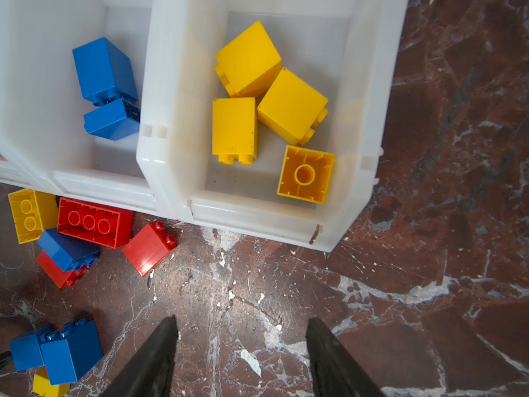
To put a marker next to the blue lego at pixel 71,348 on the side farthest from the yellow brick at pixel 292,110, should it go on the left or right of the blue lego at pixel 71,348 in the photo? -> left
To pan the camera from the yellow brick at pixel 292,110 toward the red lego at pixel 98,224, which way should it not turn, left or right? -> right
